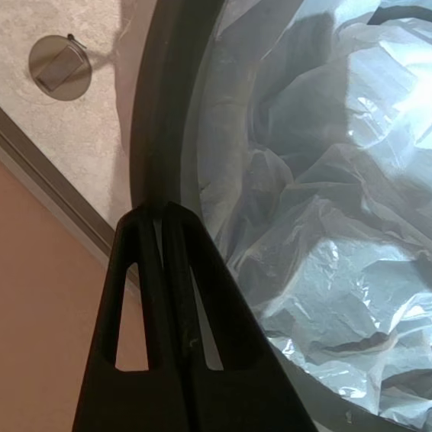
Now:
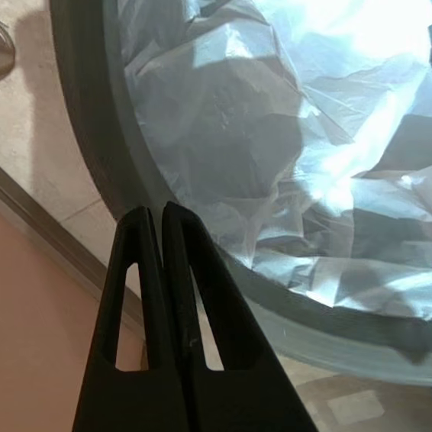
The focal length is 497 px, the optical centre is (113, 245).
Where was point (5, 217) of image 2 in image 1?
[71, 233]
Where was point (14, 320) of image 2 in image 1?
[72, 338]
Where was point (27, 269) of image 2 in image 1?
[88, 287]
